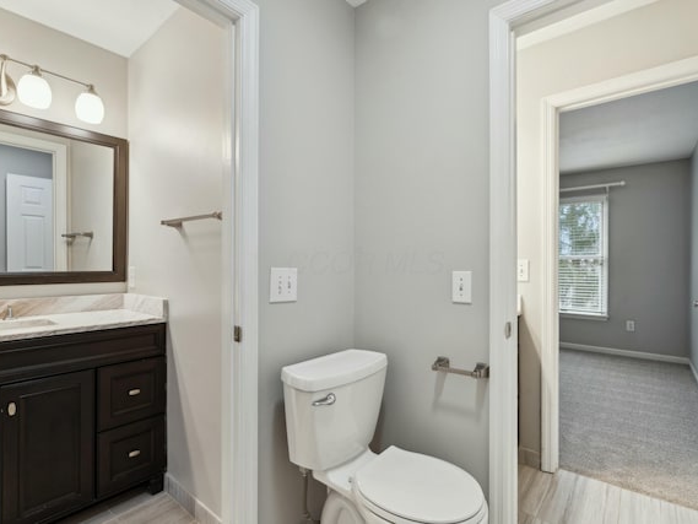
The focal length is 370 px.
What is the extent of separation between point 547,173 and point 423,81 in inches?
42.1

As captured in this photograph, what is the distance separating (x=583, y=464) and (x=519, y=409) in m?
0.47

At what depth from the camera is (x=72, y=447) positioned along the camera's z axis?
174cm

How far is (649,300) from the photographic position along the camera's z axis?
174 inches

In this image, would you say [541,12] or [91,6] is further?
[91,6]

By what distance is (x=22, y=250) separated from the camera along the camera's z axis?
6.87 ft

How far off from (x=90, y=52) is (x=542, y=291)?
3140 millimetres

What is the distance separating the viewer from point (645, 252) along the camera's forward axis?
4.42 m

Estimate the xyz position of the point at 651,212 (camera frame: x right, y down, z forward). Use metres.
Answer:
(3.72, -0.60, 4.37)

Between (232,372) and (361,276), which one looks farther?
(361,276)

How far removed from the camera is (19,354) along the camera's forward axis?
62.7 inches

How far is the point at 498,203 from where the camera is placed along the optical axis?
128cm

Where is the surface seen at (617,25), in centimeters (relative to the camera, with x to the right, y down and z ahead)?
(142, -125, 189)

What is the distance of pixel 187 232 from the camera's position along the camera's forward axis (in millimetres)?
1881

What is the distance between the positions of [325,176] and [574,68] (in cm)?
161

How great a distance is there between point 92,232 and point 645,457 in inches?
143

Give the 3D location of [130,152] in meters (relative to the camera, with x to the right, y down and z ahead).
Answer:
(-1.39, -0.70, 2.43)

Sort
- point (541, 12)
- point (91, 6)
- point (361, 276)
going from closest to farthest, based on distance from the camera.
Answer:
point (541, 12) → point (361, 276) → point (91, 6)

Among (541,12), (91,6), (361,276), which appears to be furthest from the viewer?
(91,6)

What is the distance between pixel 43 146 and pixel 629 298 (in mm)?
5934

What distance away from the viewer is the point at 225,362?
1.35 metres

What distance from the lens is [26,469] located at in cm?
162
